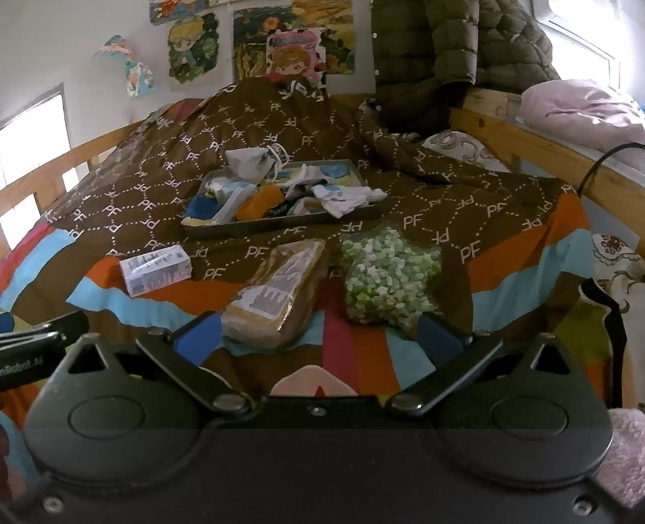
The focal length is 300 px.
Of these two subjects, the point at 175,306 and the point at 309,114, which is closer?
the point at 175,306

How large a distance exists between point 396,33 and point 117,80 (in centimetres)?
118.3

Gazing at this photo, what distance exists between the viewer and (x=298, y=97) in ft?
2.37

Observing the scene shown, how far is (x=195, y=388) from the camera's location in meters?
0.06

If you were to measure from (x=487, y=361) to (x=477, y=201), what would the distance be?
1.184 ft

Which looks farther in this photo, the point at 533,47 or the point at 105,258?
the point at 533,47

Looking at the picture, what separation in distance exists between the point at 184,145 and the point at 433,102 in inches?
24.44

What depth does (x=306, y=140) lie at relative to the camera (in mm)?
631

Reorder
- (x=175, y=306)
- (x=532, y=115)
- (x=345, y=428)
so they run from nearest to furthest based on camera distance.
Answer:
(x=345, y=428)
(x=175, y=306)
(x=532, y=115)

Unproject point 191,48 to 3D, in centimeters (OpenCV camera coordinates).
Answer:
(-57.4, -85.2, 91.0)

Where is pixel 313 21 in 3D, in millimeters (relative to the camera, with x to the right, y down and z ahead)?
(-72, -927, 913)

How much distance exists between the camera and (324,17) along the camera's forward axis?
90.6 centimetres

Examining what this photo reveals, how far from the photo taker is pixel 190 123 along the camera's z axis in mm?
686

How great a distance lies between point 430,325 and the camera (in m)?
0.11

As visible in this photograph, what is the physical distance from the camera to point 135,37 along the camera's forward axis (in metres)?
0.83

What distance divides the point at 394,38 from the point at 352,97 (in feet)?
1.39

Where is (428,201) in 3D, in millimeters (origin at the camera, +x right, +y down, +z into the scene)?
(144, -84, 429)

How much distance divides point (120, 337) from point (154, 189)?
0.38m

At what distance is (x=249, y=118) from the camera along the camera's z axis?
0.67 m

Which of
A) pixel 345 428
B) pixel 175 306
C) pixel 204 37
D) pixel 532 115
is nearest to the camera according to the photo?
pixel 345 428

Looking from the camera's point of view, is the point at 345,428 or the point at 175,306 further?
the point at 175,306

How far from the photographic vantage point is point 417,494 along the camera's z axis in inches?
1.36

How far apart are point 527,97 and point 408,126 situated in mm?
354
